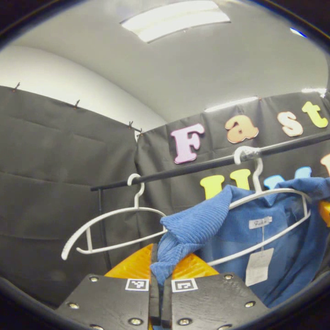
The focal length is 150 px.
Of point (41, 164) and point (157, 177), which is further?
point (41, 164)

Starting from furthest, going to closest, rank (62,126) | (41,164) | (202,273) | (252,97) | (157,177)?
(252,97) > (62,126) > (41,164) > (157,177) > (202,273)

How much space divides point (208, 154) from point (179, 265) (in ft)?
3.394

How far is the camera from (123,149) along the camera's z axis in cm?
134.2

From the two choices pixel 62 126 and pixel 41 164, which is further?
pixel 62 126

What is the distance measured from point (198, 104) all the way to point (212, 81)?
712 mm

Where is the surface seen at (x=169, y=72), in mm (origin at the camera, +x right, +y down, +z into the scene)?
(92, -1764, 1991)

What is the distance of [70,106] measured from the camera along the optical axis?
1.011 m

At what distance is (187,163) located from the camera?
113.1cm

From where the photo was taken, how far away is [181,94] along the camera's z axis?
2512 mm

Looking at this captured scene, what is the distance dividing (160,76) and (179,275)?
8.892 feet

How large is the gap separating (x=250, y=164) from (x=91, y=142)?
119.5 centimetres

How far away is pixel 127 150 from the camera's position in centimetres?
137.5

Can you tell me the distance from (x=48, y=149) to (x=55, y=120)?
0.968ft

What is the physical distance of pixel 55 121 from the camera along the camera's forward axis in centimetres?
85.8

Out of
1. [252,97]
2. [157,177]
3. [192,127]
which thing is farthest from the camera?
[252,97]

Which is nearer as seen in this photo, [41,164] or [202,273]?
[202,273]

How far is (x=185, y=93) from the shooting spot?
97.81 inches

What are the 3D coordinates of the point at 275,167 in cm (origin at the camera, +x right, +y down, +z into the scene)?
(70.0, 1.2, 73.2)

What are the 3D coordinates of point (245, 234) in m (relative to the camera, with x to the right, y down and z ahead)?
(0.129, 0.125, 0.183)

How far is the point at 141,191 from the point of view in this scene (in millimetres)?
404

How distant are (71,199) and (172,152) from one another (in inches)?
35.15

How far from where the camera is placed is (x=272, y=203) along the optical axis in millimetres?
217
